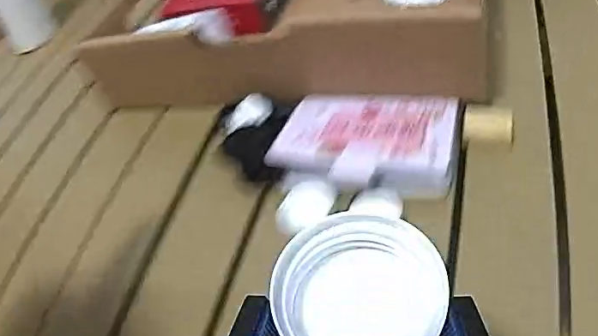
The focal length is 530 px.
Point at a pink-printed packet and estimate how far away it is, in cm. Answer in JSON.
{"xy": [373, 137], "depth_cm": 31.1}
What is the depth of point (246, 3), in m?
0.424
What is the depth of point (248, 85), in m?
0.368
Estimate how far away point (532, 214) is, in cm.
27.8
